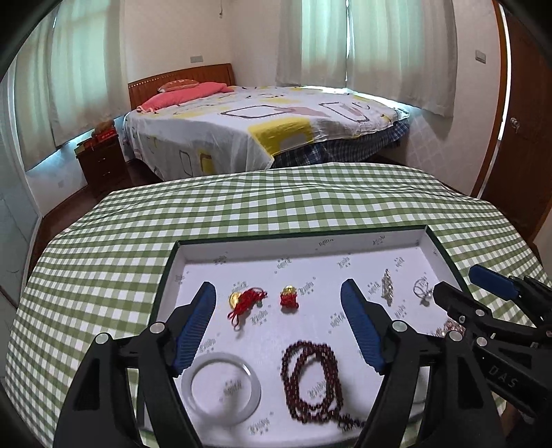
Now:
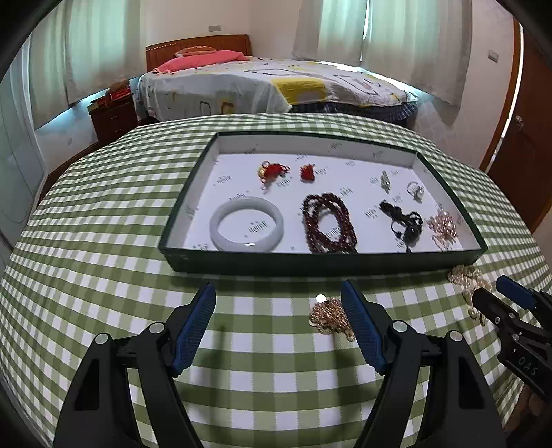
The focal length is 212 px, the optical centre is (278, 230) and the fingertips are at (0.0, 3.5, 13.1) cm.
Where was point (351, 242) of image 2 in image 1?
[336, 407]
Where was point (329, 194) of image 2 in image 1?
[313, 344]
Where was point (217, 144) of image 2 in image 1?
[180, 256]
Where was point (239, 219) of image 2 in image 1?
[213, 376]
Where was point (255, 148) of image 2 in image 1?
[226, 257]
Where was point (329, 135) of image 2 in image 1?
[316, 230]
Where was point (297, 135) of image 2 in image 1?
[276, 238]
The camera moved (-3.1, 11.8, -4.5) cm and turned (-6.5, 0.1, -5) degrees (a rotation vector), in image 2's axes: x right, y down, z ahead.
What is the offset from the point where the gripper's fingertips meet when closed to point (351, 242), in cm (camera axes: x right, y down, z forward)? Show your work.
In image 1: (336, 407)
Lens distortion: too large to triangulate
Depth by eye ≈ 18.3 cm
Right of the camera ≈ 6.5 cm
Down from the camera ≈ 1.1 cm
From the fingertips = (right, down, depth) - fingertips = (6.5, 1.1, 18.3) - (0.0, 3.5, 13.1) = (6.5, -2.4, 5.2) cm
Between the fingers? no
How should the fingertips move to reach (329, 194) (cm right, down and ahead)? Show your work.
In image 1: (313, 344)
Lens distortion: too large to triangulate
Depth by eye ≈ 21.2 cm
Right of the camera = (x - centre x) * depth / focal length = (329 - 278) * 21.2 / 212 = 5.1 cm
Down from the camera = (y - centre y) * depth / focal length = (194 - 230) * 21.2 / 212 = -3.6 cm
From the fingertips = (right, down, depth) - fingertips = (5.1, -3.6, 21.2) - (0.0, 3.5, 13.1) = (5.1, -7.1, 8.1) cm
Between the fingers? no
